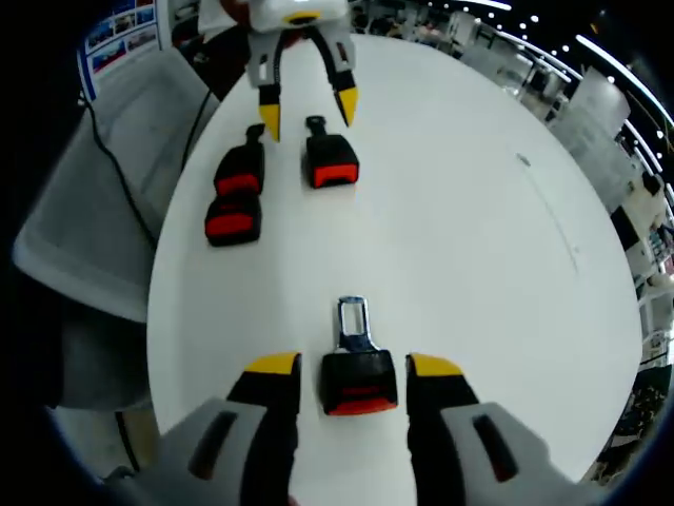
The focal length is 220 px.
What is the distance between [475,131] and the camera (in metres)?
0.33

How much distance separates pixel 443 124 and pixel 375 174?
0.22 meters

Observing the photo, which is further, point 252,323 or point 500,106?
point 500,106

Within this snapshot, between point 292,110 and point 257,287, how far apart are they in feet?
0.97

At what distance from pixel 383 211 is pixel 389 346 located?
129 mm

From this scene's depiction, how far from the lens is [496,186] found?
10.28 inches

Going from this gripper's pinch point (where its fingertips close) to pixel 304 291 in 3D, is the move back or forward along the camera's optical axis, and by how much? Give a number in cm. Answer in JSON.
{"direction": "forward", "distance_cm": 5.3}

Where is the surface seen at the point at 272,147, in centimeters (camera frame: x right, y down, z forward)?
(-9.3, -14.4, 25.6)

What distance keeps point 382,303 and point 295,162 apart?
18.5 centimetres

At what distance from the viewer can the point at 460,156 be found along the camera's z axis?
11.05 inches

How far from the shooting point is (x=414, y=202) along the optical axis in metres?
0.23

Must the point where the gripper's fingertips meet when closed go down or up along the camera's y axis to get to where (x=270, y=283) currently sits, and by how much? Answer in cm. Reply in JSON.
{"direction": "up", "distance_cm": 4.0}

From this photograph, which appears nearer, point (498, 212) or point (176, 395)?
point (176, 395)

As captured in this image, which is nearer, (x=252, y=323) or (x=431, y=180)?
(x=252, y=323)

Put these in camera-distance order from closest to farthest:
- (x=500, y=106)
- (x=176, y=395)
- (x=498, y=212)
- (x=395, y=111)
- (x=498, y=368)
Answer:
(x=176, y=395) → (x=498, y=368) → (x=498, y=212) → (x=395, y=111) → (x=500, y=106)

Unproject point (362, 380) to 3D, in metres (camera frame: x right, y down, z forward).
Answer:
(0.012, 0.078, 0.126)

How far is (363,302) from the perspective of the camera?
175 mm

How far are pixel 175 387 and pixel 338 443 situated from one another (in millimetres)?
147

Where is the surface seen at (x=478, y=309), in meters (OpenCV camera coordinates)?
(0.129, 0.050, 0.180)

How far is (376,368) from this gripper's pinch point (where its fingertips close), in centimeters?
2.1

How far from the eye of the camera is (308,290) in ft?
0.59

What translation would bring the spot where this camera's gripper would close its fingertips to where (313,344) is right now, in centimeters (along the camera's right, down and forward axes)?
(-2.7, 0.5, 3.5)

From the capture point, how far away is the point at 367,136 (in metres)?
0.28

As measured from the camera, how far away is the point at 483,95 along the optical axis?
0.49 m

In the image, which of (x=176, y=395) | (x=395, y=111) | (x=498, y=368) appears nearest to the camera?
(x=176, y=395)

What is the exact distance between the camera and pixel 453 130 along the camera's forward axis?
0.32 metres

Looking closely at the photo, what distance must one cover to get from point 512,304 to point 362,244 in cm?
17.5
